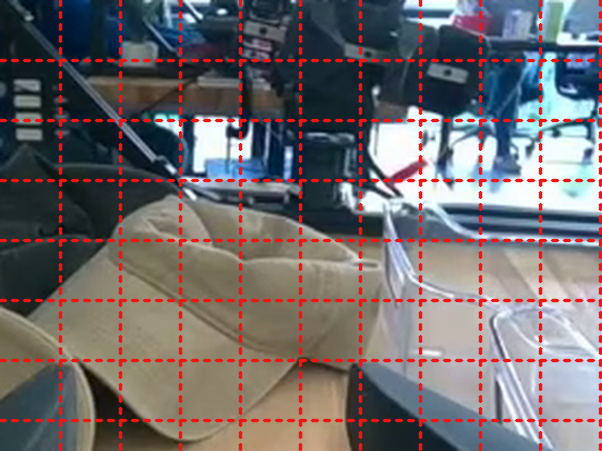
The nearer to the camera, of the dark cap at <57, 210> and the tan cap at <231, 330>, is the tan cap.
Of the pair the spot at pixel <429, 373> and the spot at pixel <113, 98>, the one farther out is the spot at pixel <113, 98>.
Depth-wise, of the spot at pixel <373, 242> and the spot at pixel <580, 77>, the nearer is the spot at pixel <373, 242>.
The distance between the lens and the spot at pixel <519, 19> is 177.6 in.
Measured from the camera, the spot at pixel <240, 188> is 31.7 in away.
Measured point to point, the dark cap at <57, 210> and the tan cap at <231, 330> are 8.4 in apart.
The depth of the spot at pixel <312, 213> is 30.1 in.
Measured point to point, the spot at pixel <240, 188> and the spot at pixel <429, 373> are 14.5 in apart.
